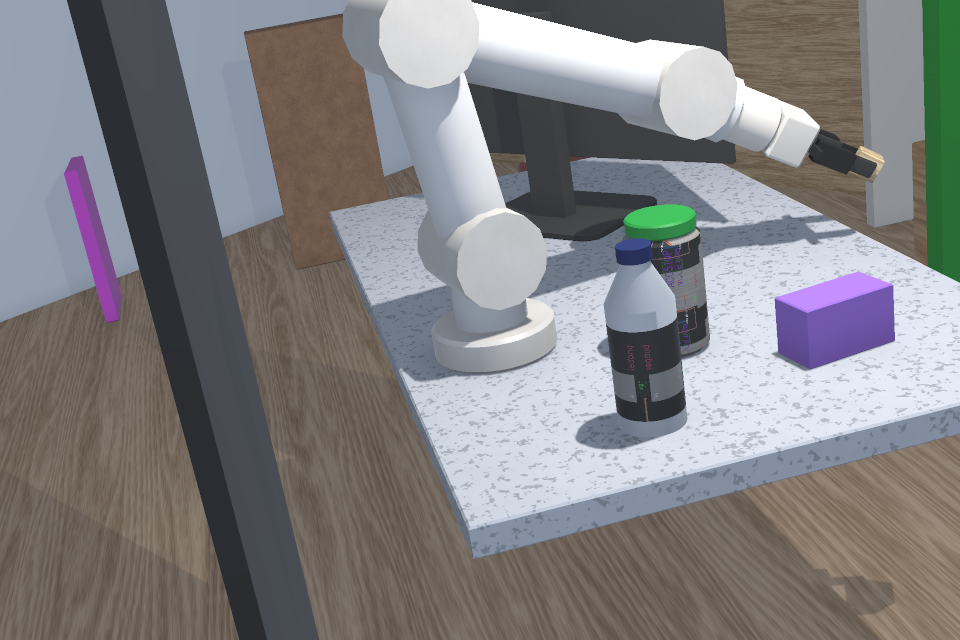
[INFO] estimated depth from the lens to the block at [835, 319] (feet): 3.6
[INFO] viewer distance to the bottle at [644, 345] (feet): 3.3
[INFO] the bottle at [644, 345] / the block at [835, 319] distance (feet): 0.7
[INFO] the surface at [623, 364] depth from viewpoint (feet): 3.3
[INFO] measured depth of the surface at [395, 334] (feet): 4.4
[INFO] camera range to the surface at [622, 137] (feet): 5.1
